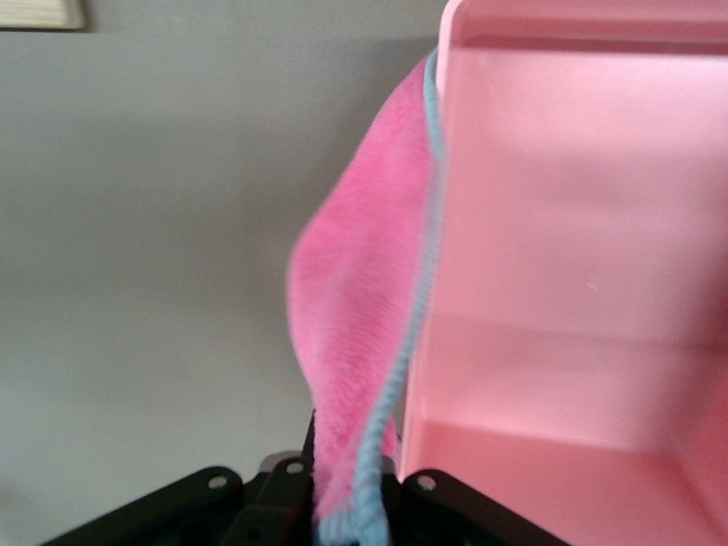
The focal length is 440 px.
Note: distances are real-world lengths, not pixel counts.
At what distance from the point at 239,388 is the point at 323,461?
31.5 cm

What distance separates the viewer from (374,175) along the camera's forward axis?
167mm

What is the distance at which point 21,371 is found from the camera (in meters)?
0.448

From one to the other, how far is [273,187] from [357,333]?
0.712ft

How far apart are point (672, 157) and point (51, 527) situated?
2.526 ft

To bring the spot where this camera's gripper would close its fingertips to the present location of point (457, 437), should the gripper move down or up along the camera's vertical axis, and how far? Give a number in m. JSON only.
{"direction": "down", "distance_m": 0.078}

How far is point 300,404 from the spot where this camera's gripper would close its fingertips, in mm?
258

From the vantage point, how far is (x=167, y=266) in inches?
14.48

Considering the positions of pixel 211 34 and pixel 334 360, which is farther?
pixel 211 34

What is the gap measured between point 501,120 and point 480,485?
26.3 centimetres

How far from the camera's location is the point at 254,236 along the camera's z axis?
1.127 feet

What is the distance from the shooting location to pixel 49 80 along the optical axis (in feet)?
1.037

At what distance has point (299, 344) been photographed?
0.509 ft

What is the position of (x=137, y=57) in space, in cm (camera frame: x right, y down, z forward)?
(-15.8, -15.0, 30.0)

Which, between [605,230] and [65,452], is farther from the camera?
[65,452]

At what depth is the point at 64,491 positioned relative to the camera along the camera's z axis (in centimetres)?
52.4

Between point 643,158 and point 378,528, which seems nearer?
point 378,528

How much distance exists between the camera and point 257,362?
0.396 meters

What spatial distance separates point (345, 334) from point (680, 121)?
26.0cm

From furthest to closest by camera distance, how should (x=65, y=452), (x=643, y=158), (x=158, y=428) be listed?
(x=65, y=452), (x=158, y=428), (x=643, y=158)

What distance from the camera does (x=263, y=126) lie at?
30.7 centimetres

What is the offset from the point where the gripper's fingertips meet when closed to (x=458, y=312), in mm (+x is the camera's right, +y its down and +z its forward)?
(82, -31, 177)

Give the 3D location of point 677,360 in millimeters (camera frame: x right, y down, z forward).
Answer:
(233, 64, 328)

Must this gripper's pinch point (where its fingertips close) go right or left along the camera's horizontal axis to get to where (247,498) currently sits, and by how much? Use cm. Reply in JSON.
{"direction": "left", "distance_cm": 1.9}

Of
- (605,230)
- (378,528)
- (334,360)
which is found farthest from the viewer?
(605,230)

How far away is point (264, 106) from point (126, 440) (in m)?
0.386

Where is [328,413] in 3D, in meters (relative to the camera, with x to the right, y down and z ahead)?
(-0.011, 0.040, 0.127)
